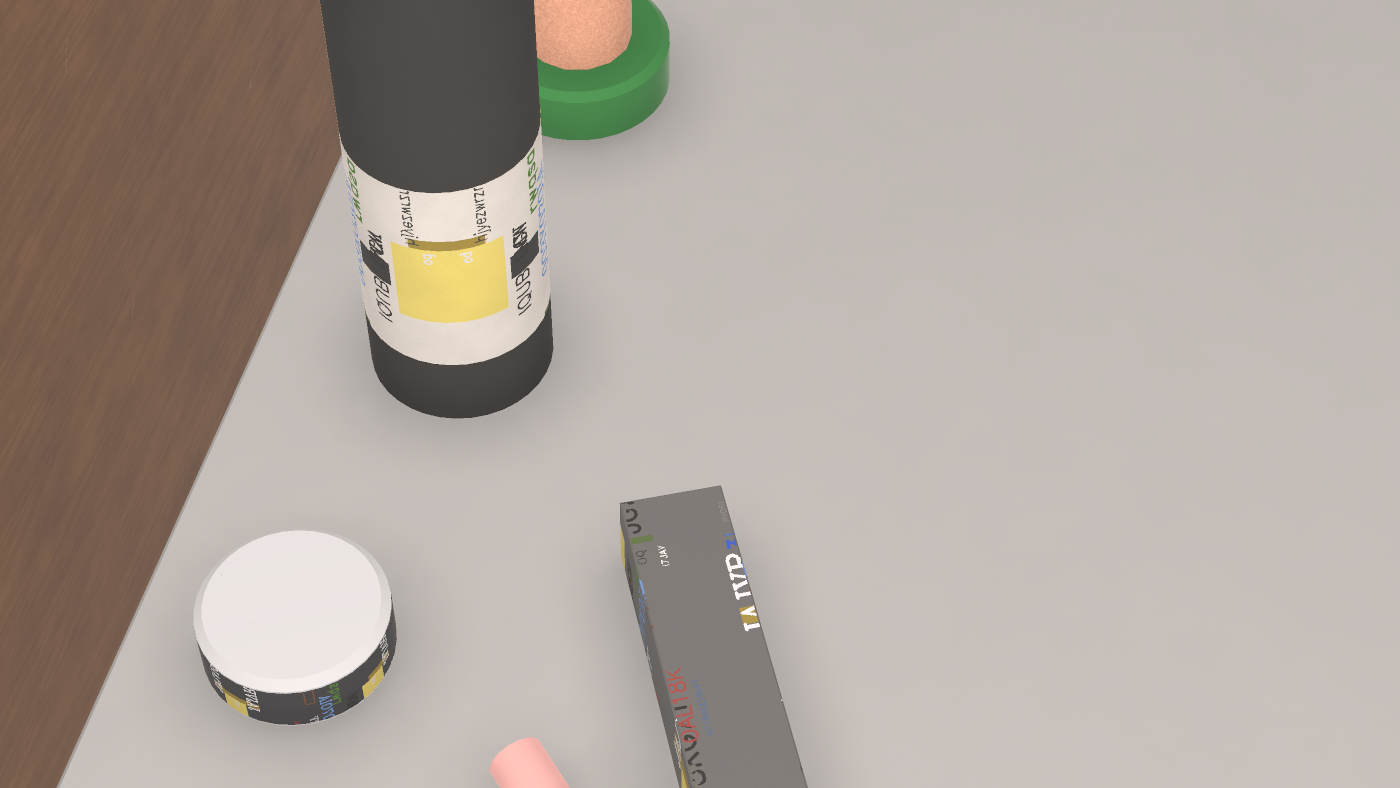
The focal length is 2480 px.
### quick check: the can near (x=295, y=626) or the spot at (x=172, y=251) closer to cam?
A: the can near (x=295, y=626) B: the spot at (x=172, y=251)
A

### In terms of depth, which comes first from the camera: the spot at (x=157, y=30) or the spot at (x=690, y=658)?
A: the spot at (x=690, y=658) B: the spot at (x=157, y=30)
A

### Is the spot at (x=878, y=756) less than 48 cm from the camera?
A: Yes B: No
B

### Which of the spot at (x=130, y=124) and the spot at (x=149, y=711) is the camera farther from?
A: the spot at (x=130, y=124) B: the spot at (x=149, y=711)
A

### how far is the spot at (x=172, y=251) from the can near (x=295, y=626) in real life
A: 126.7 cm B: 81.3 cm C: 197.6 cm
B

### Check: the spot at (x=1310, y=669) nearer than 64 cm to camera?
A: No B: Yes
A

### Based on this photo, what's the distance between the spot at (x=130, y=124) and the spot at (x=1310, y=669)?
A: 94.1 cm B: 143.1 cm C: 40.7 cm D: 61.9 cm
A

